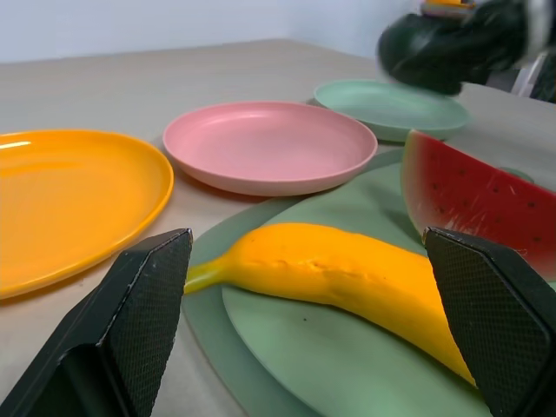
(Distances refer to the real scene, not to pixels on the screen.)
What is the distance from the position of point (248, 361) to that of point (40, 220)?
6.91 inches

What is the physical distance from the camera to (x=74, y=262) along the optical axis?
0.601 ft

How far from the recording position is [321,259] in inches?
6.61

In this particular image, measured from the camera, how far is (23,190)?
256 millimetres

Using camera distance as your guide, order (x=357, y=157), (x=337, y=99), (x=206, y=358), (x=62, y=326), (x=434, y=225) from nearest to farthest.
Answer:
(x=62, y=326) → (x=206, y=358) → (x=434, y=225) → (x=357, y=157) → (x=337, y=99)

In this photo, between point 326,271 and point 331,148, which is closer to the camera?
point 326,271

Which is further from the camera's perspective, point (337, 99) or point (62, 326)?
point (337, 99)

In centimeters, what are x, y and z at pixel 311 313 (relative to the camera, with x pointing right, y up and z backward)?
(1.7, -5.3, -17.6)

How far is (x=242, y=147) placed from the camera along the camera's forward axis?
335mm

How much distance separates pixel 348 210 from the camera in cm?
25.8

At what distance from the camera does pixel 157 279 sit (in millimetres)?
76

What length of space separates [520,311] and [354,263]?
10.3 cm

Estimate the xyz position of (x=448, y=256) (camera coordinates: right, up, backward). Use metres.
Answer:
(0.044, -0.012, -0.088)

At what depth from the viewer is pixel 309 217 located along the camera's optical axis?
24.7 cm

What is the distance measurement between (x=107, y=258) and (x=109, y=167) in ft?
0.372

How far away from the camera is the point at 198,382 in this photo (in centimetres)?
14.5

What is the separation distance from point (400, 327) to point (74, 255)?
18.4cm

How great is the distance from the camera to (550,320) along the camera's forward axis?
5.8cm

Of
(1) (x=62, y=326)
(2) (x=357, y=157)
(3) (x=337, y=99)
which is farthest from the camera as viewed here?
(3) (x=337, y=99)

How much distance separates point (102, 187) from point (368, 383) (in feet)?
0.755

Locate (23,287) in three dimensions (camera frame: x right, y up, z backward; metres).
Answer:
(-0.128, -0.038, -0.171)

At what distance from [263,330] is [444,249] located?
10.3 centimetres

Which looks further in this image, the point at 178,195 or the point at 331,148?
the point at 331,148
